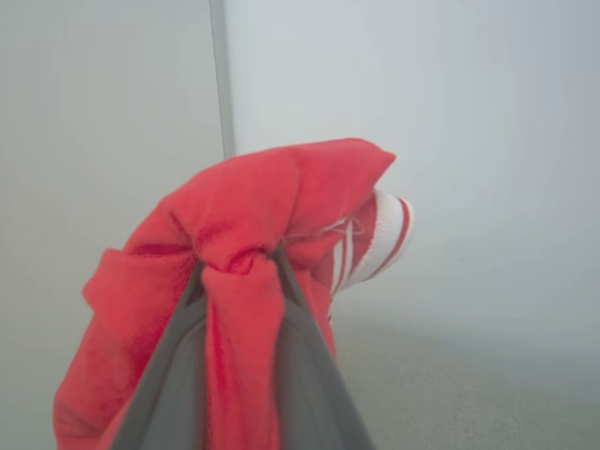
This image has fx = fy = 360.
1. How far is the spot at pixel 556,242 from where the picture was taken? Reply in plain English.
Along the camera's viewing axis, the spot at pixel 556,242 is 44.1 cm out.
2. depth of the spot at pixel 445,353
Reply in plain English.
The depth of the spot at pixel 445,353 is 56.3 cm.
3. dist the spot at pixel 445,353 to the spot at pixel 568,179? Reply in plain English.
The distance from the spot at pixel 445,353 to the spot at pixel 568,179 is 29.7 cm.
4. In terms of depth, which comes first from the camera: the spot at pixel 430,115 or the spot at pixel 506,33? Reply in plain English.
In the depth comparison of the spot at pixel 430,115 and the spot at pixel 506,33, the closer one is the spot at pixel 506,33.
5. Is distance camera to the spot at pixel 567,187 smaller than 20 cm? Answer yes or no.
no
